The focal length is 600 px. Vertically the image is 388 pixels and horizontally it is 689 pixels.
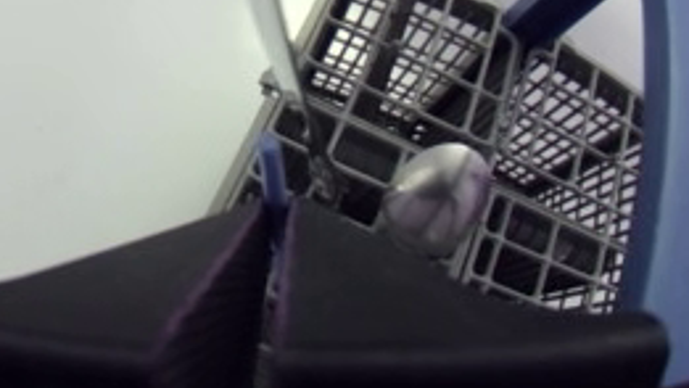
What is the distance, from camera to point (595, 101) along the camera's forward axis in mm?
213

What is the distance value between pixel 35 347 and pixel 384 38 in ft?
0.56

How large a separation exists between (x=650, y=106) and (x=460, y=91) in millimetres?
111

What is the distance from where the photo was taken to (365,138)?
0.18m

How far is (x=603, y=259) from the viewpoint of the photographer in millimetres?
193

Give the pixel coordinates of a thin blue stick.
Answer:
[270, 175]

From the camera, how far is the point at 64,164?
0.27 metres

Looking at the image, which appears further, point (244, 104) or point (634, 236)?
point (244, 104)

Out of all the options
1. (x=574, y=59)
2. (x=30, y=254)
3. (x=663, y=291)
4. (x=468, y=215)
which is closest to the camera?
(x=663, y=291)

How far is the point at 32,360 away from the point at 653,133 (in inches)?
3.69

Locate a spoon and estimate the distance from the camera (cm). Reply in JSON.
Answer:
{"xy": [439, 186], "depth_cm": 16.0}

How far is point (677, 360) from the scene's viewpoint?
0.08 metres

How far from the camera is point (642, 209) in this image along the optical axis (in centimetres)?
8.7

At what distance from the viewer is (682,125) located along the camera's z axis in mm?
88

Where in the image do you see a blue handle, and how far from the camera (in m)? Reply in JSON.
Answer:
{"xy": [685, 77], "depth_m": 0.092}

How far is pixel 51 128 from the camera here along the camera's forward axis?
0.27m

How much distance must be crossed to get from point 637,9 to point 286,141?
34.4cm

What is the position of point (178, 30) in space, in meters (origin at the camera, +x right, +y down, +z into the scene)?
(-0.089, -0.086, 0.302)

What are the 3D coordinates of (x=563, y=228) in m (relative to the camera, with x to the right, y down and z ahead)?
(0.073, 0.014, 0.192)

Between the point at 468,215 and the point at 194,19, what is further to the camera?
the point at 194,19
